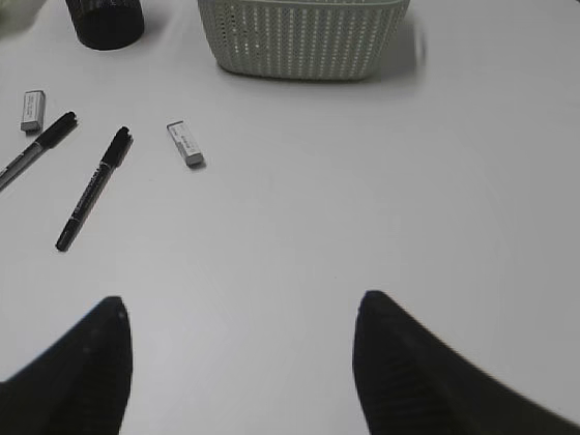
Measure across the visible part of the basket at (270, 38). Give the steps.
Actual size ≈ 17.6 cm
Edge pixels: (207, 39), (390, 39)
Size in the image = 390 − 207 = 183 px
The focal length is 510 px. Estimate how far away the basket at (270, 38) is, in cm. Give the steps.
Distance = focal length × actual size / size in the image = 510 × 17.6 / 183 = 49.0 cm
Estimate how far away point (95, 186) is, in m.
0.439
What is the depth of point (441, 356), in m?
0.090
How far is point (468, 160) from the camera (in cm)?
45.5
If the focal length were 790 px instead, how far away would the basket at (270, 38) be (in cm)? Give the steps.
Distance = focal length × actual size / size in the image = 790 × 17.6 / 183 = 76.0 cm
